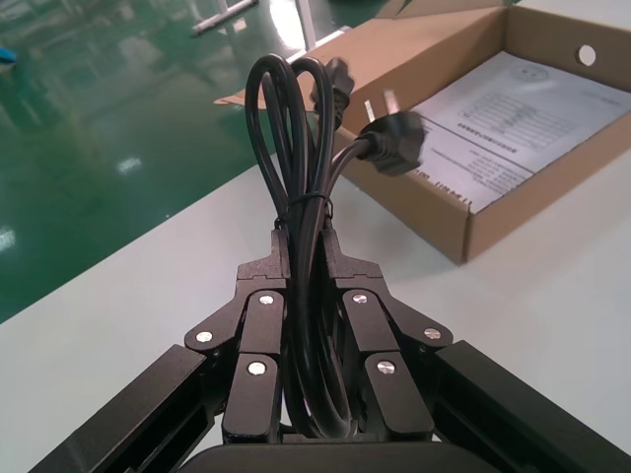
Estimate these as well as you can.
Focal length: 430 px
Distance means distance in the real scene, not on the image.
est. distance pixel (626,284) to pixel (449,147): 18.8 cm
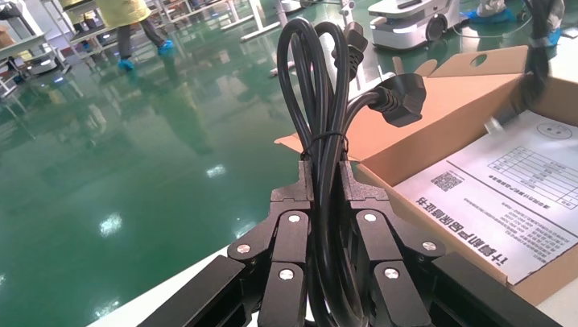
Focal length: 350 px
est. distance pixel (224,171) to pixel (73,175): 153.8 cm
